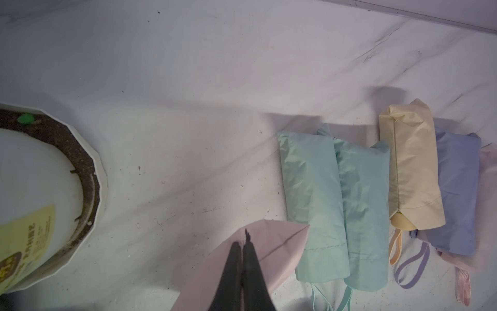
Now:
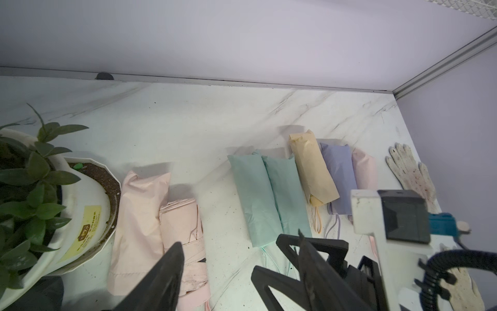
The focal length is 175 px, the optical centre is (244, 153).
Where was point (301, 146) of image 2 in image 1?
[406, 130]
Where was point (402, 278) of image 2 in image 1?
out of view
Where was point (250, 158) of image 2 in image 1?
[316, 143]
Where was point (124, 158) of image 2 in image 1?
[106, 112]
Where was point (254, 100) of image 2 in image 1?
[333, 30]
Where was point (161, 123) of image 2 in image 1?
[169, 55]
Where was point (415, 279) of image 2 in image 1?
out of view
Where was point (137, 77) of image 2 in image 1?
out of view
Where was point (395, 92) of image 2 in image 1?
out of view
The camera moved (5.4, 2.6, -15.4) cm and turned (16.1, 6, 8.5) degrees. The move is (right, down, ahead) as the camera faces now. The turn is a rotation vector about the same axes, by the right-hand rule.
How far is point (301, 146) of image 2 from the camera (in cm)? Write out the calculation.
In image 1: (406, 130)
Lens distortion: small
With the camera's turn undone = (406, 130) rotated by (-16.1, -6, -8.5) degrees = (372, 159)
Parallax in x = 372 - 301 = 71 px
Pixels from centre = 372 - 244 = 128 px
Depth = (focal length * move right - pixels from centre * move ahead) / parallax = (175 * 5.4 - 128 * (-15.4)) / 71 = (945 - (-1971.2)) / 71 = 2916.2 / 71 = 41.1 cm
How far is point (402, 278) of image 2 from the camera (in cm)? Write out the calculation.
In image 1: out of view, so can't triangulate
Estimated depth: about 12.8 cm
